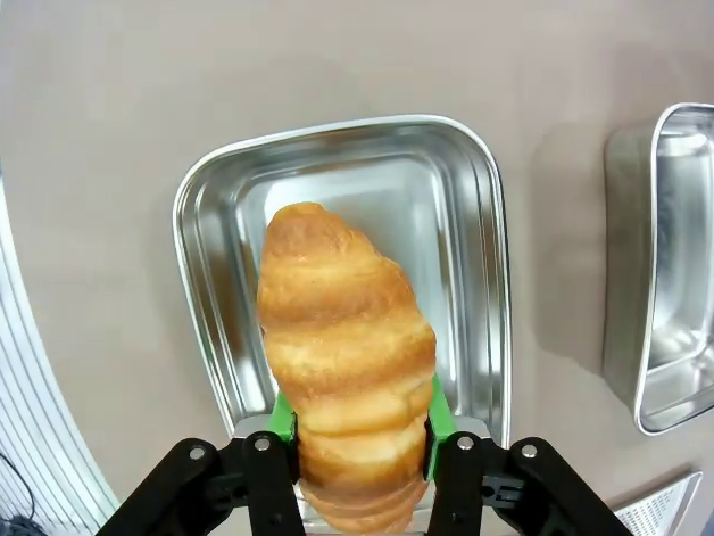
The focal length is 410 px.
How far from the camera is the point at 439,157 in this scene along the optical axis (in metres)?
0.19

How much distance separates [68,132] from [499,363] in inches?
10.29

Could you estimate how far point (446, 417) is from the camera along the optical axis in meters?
0.11

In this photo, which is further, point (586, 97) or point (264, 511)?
point (586, 97)

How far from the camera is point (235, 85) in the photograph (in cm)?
18.9

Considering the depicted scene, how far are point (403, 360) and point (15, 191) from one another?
0.846ft

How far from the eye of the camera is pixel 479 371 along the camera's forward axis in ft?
0.65

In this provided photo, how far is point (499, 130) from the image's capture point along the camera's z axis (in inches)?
7.76

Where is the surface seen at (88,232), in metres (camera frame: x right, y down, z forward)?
(-0.156, -0.021, 0.204)

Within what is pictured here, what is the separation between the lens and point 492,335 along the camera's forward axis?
6.80 inches

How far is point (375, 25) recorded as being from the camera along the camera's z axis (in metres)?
0.18

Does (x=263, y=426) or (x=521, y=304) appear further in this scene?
(x=521, y=304)

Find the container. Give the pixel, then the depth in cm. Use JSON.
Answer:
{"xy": [213, 279], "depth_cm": 18.2}

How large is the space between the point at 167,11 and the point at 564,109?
0.22m

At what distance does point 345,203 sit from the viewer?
0.650 ft

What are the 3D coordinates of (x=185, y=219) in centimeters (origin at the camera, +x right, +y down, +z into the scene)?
(-6.6, -1.9, 14.9)

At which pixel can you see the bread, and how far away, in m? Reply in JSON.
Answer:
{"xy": [342, 347], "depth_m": 0.104}

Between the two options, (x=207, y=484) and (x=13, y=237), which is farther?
(x=13, y=237)

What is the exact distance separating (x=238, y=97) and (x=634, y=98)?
0.23m
